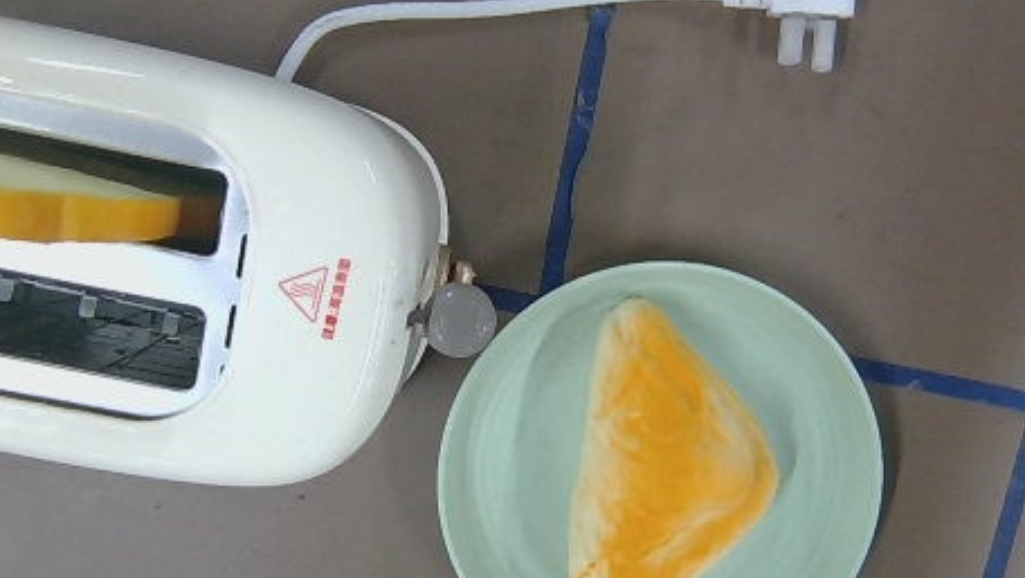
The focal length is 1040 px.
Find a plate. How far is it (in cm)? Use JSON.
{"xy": [518, 412], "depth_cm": 47.9}
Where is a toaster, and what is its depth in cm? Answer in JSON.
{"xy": [239, 354], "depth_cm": 31.8}
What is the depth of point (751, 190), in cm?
47.4
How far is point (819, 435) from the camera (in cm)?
48.0
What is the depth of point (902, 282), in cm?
48.2
